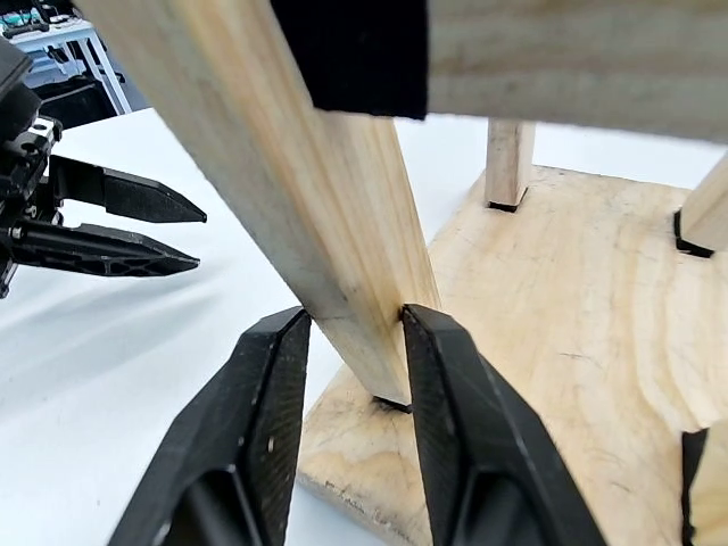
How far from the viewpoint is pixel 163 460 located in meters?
0.058

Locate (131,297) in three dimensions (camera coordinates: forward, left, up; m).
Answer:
(0.213, 0.140, -0.001)

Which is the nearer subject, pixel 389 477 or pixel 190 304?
pixel 389 477

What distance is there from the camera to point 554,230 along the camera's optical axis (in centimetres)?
21.8

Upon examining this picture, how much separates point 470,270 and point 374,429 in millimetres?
109

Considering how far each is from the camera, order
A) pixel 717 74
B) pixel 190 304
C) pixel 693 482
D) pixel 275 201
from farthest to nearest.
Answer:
pixel 190 304 > pixel 693 482 > pixel 275 201 > pixel 717 74

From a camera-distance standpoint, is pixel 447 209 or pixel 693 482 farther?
pixel 447 209

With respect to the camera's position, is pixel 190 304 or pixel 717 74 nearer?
pixel 717 74

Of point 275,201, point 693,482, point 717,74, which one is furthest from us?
point 693,482

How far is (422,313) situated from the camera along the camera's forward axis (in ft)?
0.297

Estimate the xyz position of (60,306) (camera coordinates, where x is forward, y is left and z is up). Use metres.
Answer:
(0.213, 0.183, -0.007)

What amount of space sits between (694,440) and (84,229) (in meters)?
0.270

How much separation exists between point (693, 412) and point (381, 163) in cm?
14.8

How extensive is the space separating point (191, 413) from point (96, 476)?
0.393 ft

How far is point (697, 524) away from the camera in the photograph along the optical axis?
10.2 centimetres

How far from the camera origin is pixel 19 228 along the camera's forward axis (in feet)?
0.525

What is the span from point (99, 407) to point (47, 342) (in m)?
0.067

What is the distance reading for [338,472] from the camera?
4.78 inches

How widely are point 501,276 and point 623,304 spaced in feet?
0.187

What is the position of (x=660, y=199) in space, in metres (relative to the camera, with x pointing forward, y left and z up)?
(0.231, -0.201, 0.064)

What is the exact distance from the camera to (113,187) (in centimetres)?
20.6

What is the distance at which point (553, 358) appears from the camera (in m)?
0.149

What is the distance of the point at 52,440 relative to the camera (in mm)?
151
